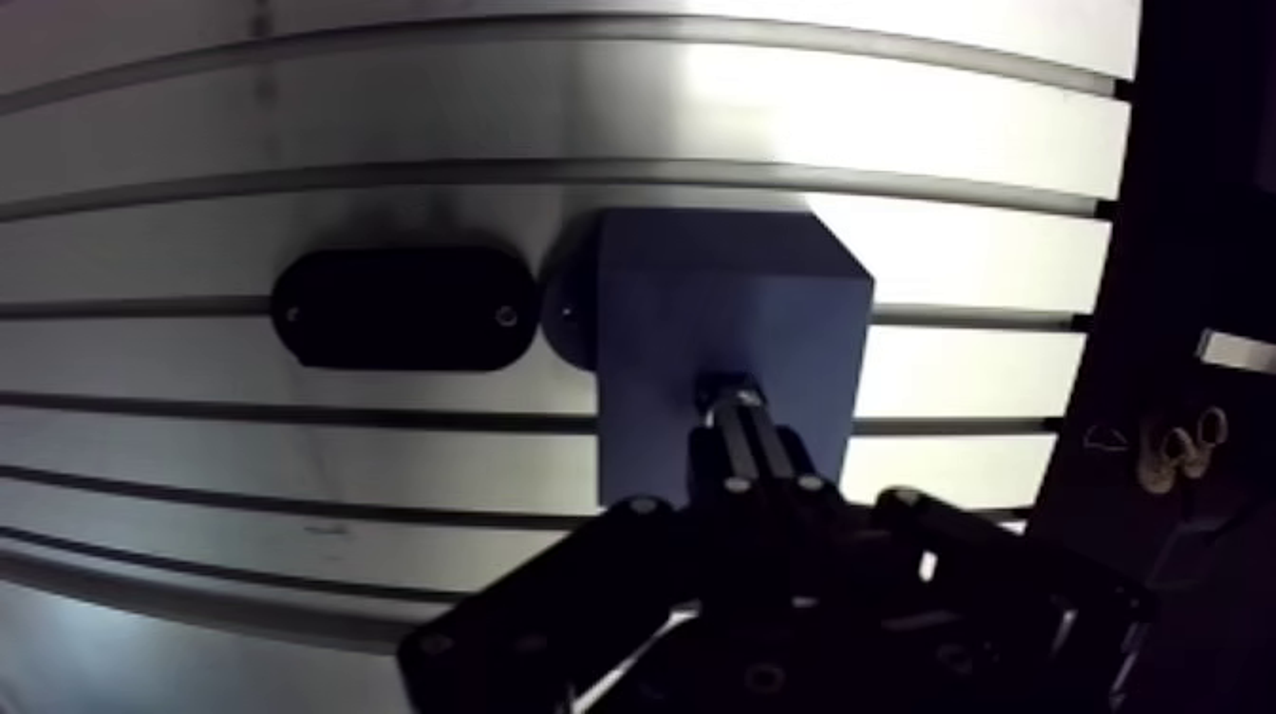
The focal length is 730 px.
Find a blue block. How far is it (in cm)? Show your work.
Position in the image: (733, 285)
Edges: (597, 357), (861, 357)
Apparent size = 861 - 597 = 264 px
Real size ≈ 7.3 cm
Depth = focal length * real size / apparent size = 730 * 7.3 / 264 = 20.2 cm
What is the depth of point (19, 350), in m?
0.278
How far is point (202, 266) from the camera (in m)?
0.259
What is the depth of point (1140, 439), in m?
1.380
